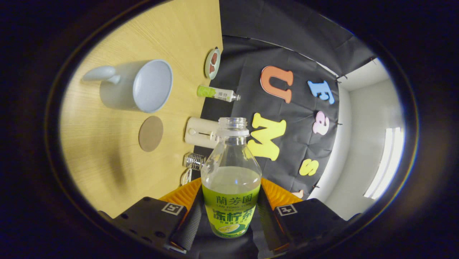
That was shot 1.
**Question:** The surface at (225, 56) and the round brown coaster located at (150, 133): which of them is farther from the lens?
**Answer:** The surface at (225, 56).

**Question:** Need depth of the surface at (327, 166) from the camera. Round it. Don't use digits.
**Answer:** Thirty-eight inches.

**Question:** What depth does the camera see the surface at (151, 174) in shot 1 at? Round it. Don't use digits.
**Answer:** Eleven inches.

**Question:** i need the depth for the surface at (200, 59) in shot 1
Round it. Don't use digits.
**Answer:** Seventeen inches.

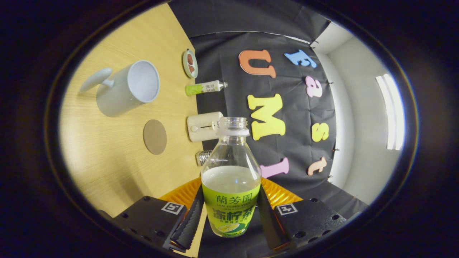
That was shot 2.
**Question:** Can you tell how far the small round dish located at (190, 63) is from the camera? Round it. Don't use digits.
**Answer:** Twenty-one inches.

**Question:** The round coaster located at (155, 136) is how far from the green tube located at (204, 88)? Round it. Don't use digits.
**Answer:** Thirteen inches.

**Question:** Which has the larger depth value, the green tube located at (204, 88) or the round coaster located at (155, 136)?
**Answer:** The green tube.

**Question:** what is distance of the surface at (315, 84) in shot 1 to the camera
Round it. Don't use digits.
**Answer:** Thirty-one inches.

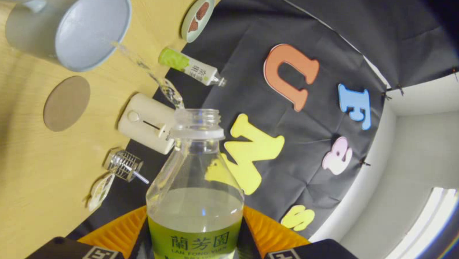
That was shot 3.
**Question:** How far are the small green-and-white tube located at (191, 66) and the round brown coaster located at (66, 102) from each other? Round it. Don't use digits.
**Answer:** Thirteen inches.

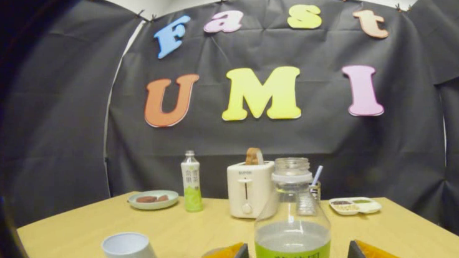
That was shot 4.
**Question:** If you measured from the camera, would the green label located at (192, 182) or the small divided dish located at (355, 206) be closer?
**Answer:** The small divided dish.

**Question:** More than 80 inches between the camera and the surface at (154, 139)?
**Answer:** No.

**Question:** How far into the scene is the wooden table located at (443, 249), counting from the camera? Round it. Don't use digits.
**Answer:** Five inches.

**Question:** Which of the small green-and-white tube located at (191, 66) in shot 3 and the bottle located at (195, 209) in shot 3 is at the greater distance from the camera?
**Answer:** The small green-and-white tube.

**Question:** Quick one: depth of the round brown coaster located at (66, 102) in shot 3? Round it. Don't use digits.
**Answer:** Nine inches.

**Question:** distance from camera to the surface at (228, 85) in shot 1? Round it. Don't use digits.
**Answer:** Twenty-eight inches.

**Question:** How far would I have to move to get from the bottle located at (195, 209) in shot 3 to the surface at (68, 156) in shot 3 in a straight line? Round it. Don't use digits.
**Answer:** Sixteen inches.

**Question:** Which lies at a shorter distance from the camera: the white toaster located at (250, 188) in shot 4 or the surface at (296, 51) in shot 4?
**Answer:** The white toaster located at (250, 188) in shot 4.

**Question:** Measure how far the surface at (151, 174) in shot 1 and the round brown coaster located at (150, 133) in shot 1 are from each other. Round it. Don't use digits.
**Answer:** Six inches.

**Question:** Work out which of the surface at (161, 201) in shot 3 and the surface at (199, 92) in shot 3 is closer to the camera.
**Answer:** The surface at (161, 201) in shot 3.

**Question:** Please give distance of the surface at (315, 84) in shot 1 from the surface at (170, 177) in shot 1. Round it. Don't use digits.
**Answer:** Fifty-three inches.

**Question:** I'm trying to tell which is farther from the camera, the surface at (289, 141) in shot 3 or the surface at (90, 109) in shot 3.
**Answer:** The surface at (289, 141) in shot 3.

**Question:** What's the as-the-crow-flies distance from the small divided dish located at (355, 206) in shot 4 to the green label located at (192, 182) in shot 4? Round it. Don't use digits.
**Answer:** Twenty inches.

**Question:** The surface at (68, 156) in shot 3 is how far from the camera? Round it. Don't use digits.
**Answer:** Twelve inches.

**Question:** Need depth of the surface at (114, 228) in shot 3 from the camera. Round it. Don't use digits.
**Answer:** Three inches.

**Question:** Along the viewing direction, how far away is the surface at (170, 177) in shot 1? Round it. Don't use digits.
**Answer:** Seventeen inches.

